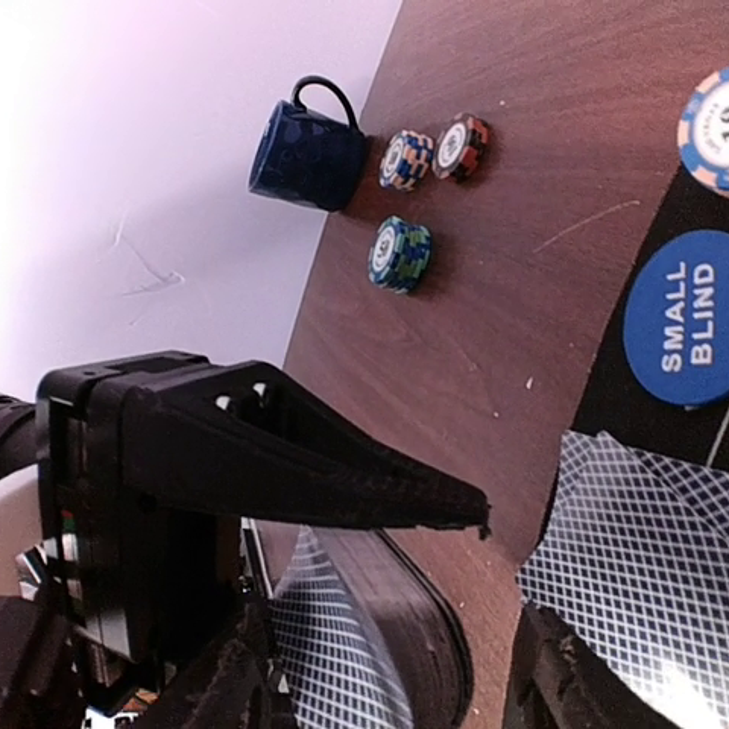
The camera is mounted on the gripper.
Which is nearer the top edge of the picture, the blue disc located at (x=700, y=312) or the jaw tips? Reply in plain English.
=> The blue disc located at (x=700, y=312) is nearer the top of the picture than the jaw tips.
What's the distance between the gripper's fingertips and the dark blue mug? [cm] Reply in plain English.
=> Straight-line range from the fingertips to the dark blue mug: 39.1 centimetres.
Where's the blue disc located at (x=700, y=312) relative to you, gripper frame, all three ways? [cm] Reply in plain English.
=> From the current fingertip position, the blue disc located at (x=700, y=312) is reached by moving 8.1 centimetres to the right, 5.1 centimetres up and 5.1 centimetres forward.
